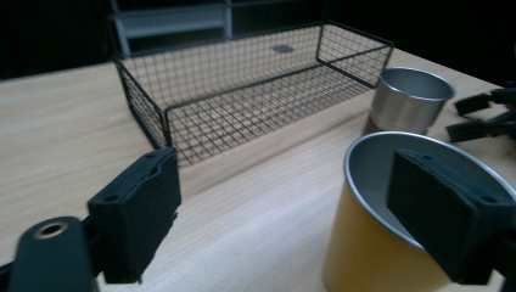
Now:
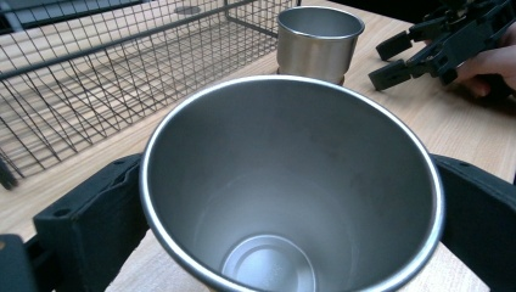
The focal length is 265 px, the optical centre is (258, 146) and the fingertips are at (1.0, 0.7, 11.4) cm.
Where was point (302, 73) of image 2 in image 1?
[393, 122]
